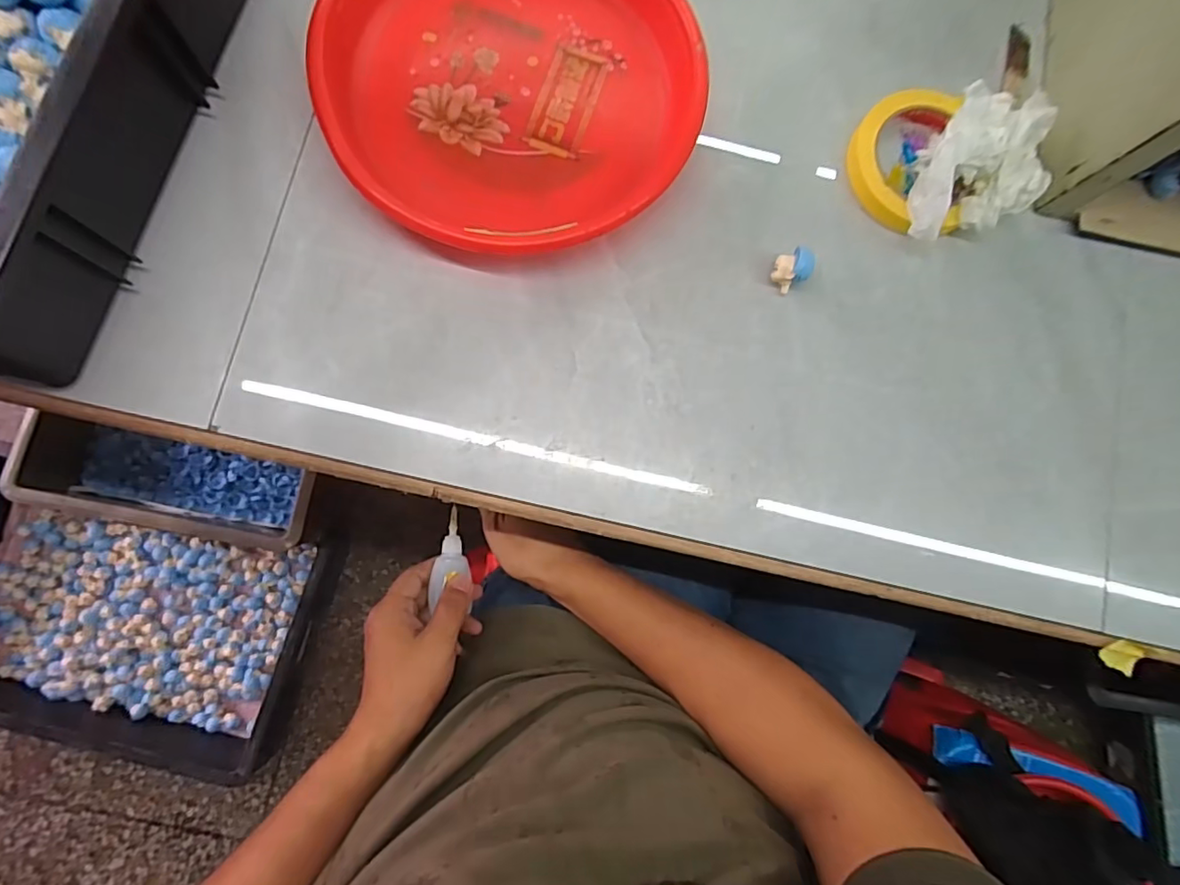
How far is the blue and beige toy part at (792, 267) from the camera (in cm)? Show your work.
Endpoints: (771, 282), (813, 253)
True size ≈ 3.5 cm
Apparent size = √((813 − 771)² + (282 − 253)²) = 51 px
Focal length ≈ 560 px
Depth = focal length × true size / apparent size = 560 × 3.5 / 51 = 38.4 cm
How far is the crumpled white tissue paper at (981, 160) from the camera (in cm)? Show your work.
Endpoints: (980, 80), (980, 229)
True size ≈ 10.4 cm
Apparent size = 229 − 80 = 149 px
Depth = focal length × true size / apparent size = 560 × 10.4 / 149 = 39.1 cm
